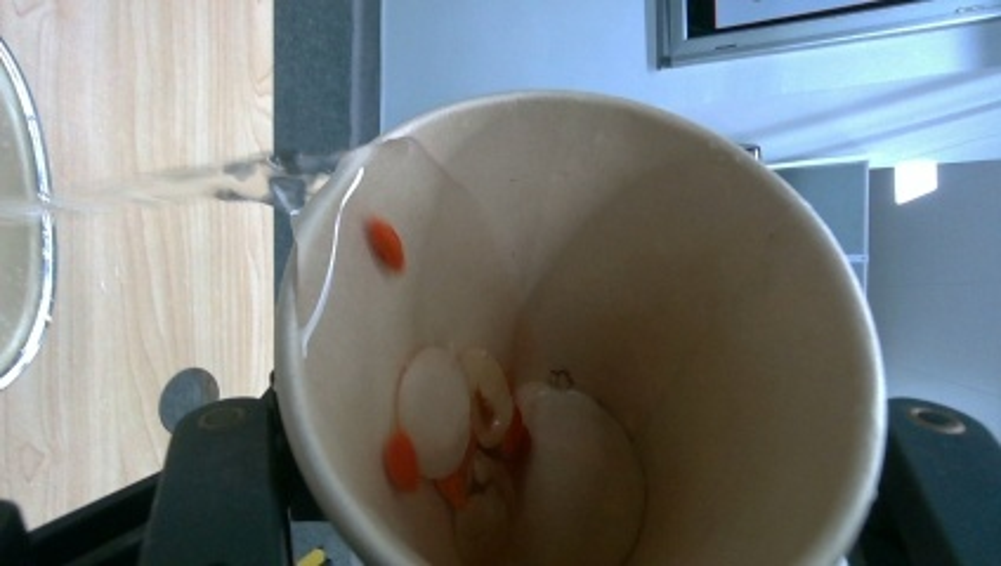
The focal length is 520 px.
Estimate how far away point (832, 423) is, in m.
0.067
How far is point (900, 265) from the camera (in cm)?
184.5
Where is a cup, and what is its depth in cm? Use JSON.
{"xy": [619, 255], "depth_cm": 11.5}
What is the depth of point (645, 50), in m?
1.349
